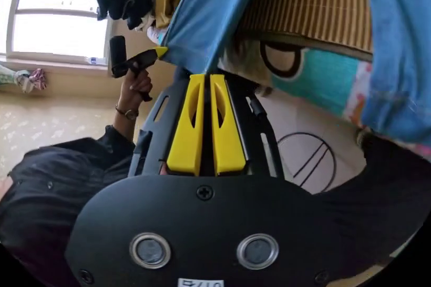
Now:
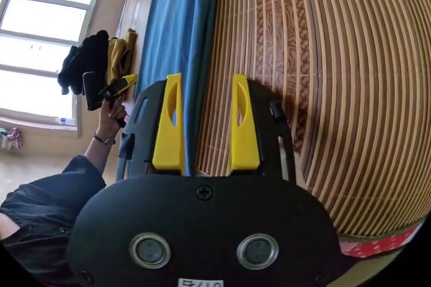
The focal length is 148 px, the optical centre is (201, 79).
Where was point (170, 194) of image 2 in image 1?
on the gripper
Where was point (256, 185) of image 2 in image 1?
on the gripper
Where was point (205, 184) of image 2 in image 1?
on the gripper
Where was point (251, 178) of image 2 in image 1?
on the gripper
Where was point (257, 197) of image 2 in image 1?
on the gripper
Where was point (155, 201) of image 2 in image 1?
on the gripper
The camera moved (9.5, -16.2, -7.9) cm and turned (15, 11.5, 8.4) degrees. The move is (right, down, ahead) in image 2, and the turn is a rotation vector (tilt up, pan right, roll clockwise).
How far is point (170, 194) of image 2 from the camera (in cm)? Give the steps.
In image 1: it moves with the camera, so can't triangulate
Estimated depth ≈ 4.3 cm
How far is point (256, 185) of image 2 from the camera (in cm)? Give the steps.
In image 1: it moves with the camera, so can't triangulate
Estimated depth ≈ 4.5 cm
